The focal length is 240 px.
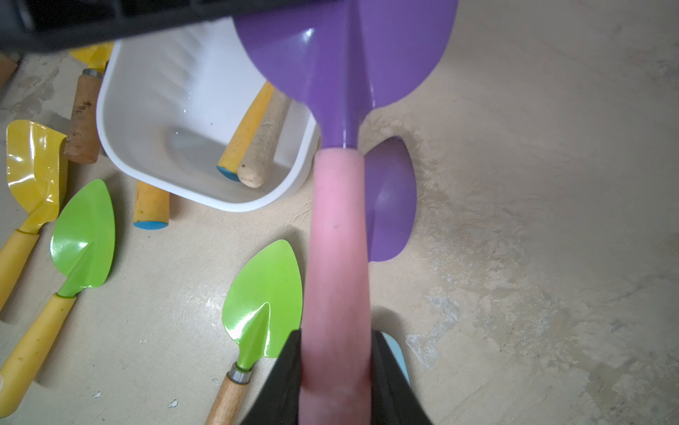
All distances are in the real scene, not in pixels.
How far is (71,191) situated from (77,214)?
0.039 m

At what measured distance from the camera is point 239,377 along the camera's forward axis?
0.688ft

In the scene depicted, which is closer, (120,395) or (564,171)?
(564,171)

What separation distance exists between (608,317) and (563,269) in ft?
0.159

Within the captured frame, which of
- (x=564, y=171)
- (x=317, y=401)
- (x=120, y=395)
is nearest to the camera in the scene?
(x=317, y=401)

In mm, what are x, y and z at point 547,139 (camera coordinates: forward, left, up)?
(214, -191, 59)

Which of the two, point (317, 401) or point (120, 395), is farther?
point (120, 395)

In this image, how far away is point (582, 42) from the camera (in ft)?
0.714

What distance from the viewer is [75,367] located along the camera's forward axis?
0.242 m

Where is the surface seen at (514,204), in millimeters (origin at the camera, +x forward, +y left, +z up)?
(213, -160, 5)

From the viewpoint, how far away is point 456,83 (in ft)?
0.740

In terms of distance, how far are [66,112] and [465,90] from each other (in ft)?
1.371

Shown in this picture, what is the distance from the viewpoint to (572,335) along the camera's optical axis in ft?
0.660

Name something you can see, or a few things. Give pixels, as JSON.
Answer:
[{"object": "purple shovel", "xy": [345, 55]}]

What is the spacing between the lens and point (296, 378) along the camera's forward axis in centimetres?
6.6

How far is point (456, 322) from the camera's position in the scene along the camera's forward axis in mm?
210

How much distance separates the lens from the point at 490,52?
8.85 inches

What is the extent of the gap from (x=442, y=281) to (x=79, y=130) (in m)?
0.364
